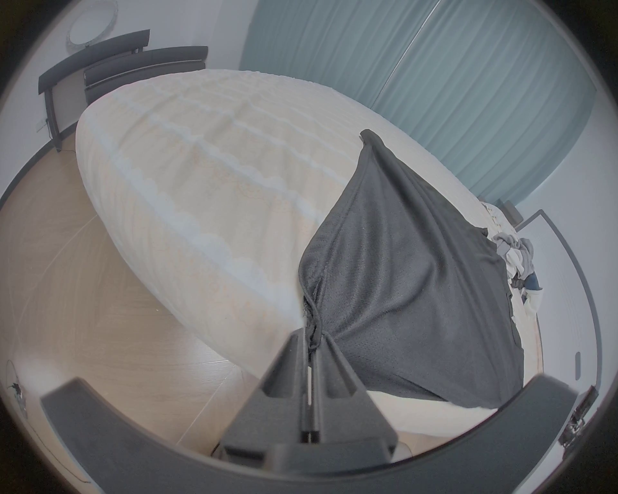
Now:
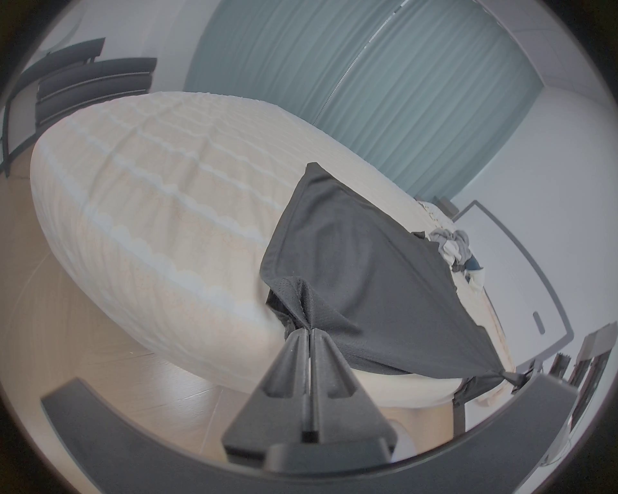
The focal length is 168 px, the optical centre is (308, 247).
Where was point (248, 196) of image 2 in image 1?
[281, 151]
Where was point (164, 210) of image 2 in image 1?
[183, 155]
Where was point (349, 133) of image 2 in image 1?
[408, 120]
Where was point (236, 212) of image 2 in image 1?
[263, 163]
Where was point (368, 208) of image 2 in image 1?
[427, 189]
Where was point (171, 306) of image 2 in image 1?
[157, 249]
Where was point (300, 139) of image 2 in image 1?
[353, 116]
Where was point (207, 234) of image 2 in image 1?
[221, 180]
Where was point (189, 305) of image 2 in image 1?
[175, 251]
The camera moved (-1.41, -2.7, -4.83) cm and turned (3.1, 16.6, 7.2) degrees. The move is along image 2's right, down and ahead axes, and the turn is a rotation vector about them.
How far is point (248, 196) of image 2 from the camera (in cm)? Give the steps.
In image 1: (281, 151)
Lens distortion: too large to triangulate
Depth by eye ≈ 21.7 cm
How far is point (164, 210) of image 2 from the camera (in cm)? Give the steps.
In image 1: (183, 155)
Lens distortion: too large to triangulate
Depth by eye ≈ 13.6 cm
